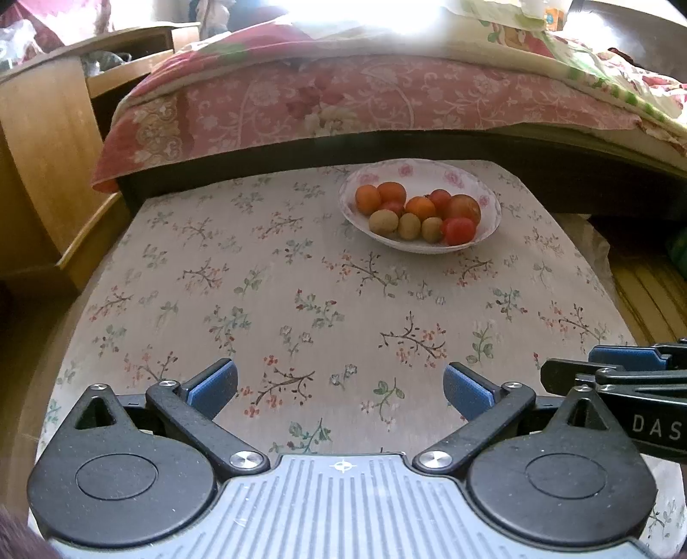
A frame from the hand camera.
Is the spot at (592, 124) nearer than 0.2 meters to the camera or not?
no
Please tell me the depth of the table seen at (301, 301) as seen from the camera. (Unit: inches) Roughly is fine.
Approximately 11 inches.
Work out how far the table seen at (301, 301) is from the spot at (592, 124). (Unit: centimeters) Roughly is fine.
Best guess: 59 centimeters.
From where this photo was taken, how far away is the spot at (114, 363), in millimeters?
About 240 millimeters from the camera.
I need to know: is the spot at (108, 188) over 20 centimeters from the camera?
yes
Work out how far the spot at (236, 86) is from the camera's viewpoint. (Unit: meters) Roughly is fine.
0.37 meters from the camera.
